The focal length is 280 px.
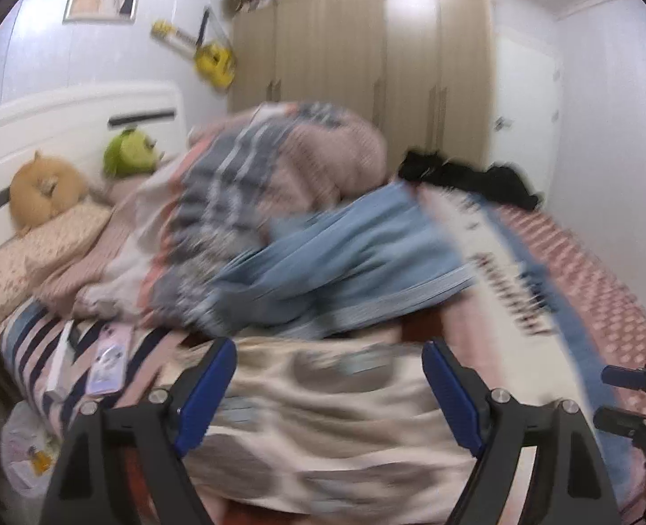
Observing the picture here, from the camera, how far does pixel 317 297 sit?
1.158 feet

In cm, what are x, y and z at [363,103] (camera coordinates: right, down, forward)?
(30.2, -121.6, 181.8)

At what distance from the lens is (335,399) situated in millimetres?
226

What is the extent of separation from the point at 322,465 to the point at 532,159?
3202mm

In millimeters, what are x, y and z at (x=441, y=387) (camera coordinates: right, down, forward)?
(44, 46, 87)

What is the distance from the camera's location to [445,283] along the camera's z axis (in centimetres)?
38.9

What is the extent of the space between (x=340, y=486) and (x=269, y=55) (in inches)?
98.13

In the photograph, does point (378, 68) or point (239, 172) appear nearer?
point (239, 172)

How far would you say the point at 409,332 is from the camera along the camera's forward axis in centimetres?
35.9

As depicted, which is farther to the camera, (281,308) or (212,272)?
(212,272)

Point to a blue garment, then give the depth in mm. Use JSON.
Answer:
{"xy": [344, 269], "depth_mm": 344}

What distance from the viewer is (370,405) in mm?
218

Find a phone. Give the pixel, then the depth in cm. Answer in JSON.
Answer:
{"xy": [109, 357], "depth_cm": 30.0}

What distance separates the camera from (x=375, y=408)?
21.5 centimetres

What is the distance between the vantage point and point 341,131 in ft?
2.78

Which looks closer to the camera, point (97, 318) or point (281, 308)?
point (281, 308)

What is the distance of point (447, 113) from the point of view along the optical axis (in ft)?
5.62

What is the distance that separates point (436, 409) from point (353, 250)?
214 mm

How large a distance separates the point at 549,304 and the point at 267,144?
673 mm
